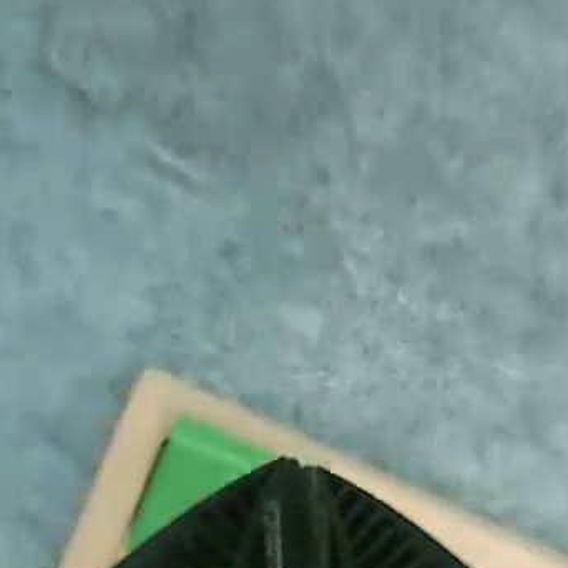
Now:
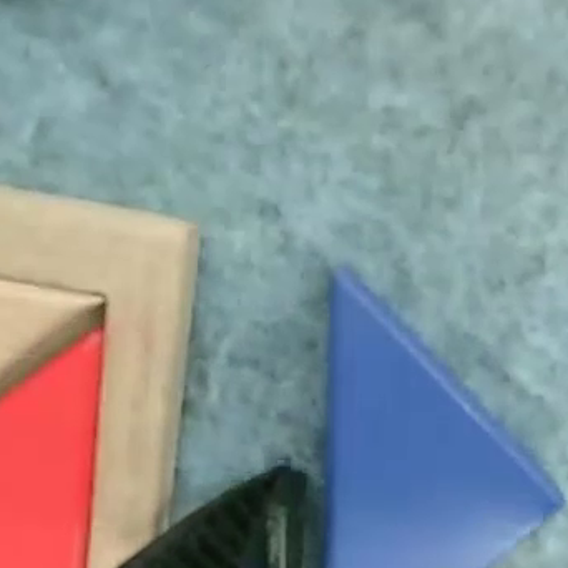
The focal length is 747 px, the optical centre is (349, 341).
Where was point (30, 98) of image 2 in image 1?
[540, 496]
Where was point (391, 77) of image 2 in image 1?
out of view
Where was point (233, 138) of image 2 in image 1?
out of view
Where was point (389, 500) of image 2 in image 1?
out of view
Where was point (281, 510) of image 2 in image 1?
on the gripper
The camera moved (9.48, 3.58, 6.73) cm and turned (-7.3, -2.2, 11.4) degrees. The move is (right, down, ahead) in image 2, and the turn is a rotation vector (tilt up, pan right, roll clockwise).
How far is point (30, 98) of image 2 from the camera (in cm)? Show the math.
In image 1: (540, 496)
Lens distortion: small
With the camera's turn undone = (540, 496) rotated by (7.3, 2.2, -11.4) degrees = (585, 357)
Shift in x = 585 − 30 = 555 px
Pixels from centre = 585 − 349 = 236 px
Depth = (focal length × move right − pixels from centre × move ahead) / shift = (747 × 9.48 − 236 × 6.73) / 555 = (7081.56 − 1588.28) / 555 = 5493.28 / 555 = 9.9 cm
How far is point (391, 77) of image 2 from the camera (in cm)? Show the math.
In image 1: out of view, so can't triangulate
Depth by eye ≈ 9.9 cm
